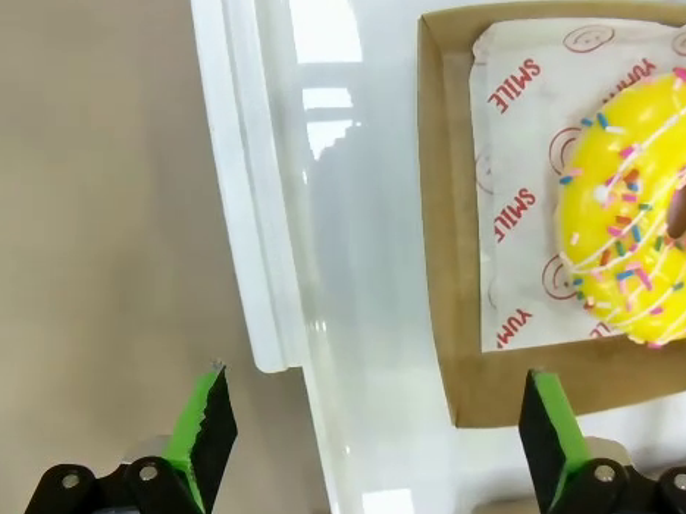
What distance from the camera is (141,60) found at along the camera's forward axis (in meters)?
0.171

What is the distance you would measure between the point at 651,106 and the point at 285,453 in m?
0.195

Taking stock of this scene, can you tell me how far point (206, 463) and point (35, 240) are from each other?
0.452 ft

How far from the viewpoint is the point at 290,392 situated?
21.1 centimetres

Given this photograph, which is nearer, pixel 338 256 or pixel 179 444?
pixel 179 444

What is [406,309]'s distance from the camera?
193mm

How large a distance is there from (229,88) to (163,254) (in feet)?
0.249

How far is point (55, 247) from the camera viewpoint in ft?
0.642

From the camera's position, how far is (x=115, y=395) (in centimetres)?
21.7

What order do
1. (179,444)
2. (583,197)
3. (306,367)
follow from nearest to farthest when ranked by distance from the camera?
1. (179,444)
2. (583,197)
3. (306,367)

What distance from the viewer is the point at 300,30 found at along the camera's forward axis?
0.533 ft

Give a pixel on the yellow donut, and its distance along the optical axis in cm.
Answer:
(666, 212), 14.4 cm

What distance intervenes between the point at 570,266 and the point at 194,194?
13.1cm

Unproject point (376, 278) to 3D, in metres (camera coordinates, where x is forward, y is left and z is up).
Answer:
(0.190, -0.012, -0.008)

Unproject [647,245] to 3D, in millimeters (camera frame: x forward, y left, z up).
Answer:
(145, -93, 3)

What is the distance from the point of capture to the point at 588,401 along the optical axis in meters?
0.171

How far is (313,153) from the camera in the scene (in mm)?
176

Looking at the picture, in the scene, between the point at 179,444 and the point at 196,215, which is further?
the point at 196,215
